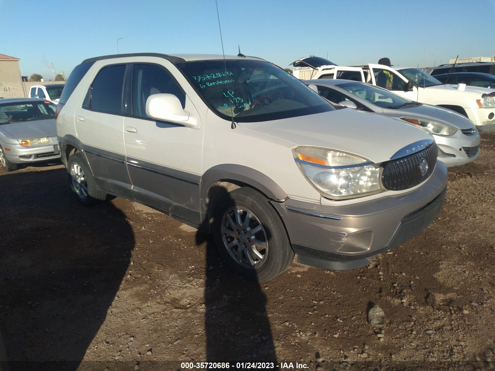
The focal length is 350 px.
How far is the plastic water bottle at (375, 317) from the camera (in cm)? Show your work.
Opposite edges: (376, 304), (376, 326)
Physical size ~ 16.6 cm
Apparent size = 326 - 304 = 22 px
Depth = focal length * physical size / apparent size = 350 * 16.6 / 22 = 264.1 cm
